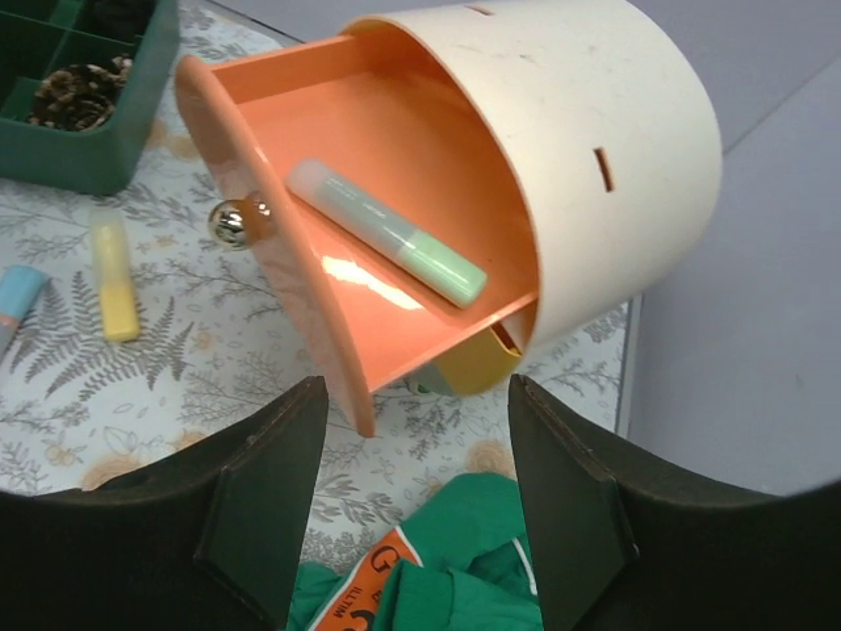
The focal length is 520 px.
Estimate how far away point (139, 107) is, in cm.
41.8
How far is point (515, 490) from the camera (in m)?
0.36
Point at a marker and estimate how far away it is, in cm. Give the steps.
Location: (109, 242)
Opposite edges: (94, 277), (129, 272)
Span in the image = sqrt((129 - 94)**2 + (277 - 272)**2) = 35 px
Physical span ~ 2.5 cm
Distance = focal length * physical span / span in the image = 520 * 2.5 / 35 = 37.1 cm
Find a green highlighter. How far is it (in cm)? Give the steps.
Location: (331, 193)
Opposite edges: (293, 168), (479, 294)
Span in the image = sqrt((479 - 293)**2 + (294 - 168)**2) = 225 px
Physical span ~ 11.8 cm
Distance = focal length * physical span / span in the image = 520 * 11.8 / 225 = 27.3 cm
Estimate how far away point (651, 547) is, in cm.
5.7
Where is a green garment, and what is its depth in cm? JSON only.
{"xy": [475, 581], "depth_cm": 31.6}
